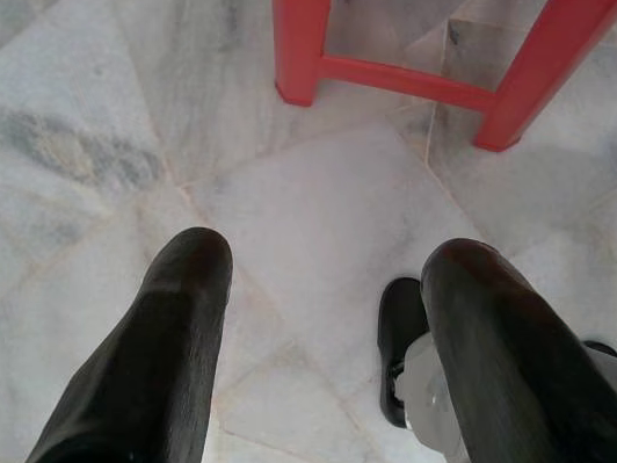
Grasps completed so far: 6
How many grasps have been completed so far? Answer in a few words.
6 grasps
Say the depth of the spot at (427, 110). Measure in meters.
0.664 metres.
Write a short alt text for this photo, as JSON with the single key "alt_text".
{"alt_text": "Two dark gripper fingers above a pale tiled floor, with red furniture legs at the top and a black shoe at the lower right"}
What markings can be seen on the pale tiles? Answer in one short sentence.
The tiles have cloudy grey streaks and patches.
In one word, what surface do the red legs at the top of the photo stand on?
Floor
